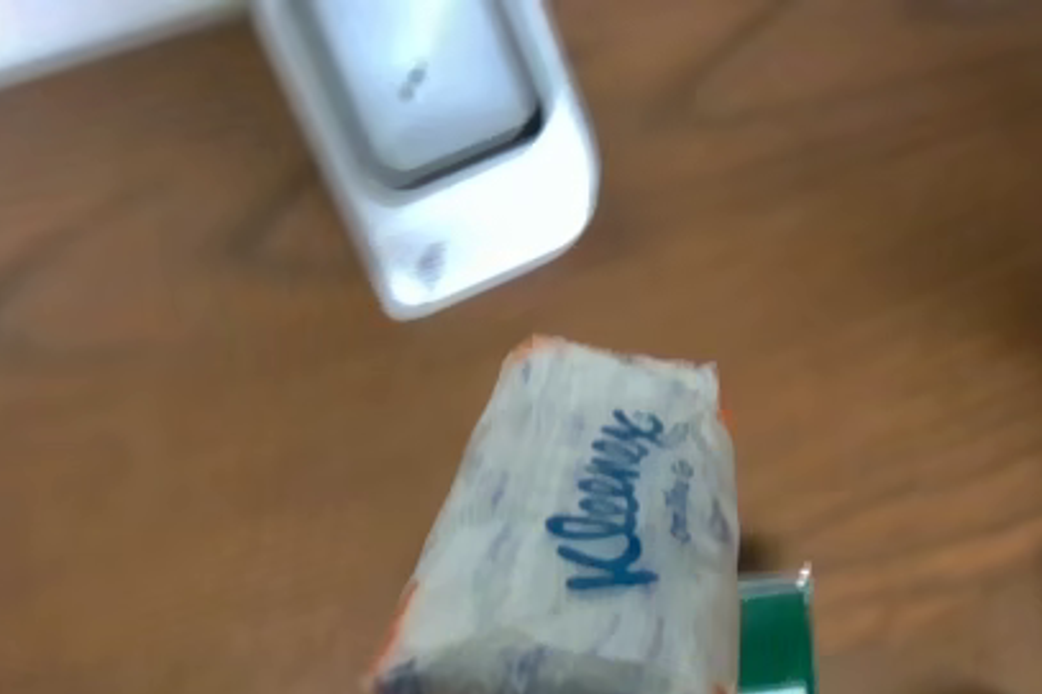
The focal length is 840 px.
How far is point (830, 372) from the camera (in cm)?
36.2
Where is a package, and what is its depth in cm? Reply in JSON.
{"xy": [551, 679], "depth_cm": 5.8}
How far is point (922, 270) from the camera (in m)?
0.370
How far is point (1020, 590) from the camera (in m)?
0.358
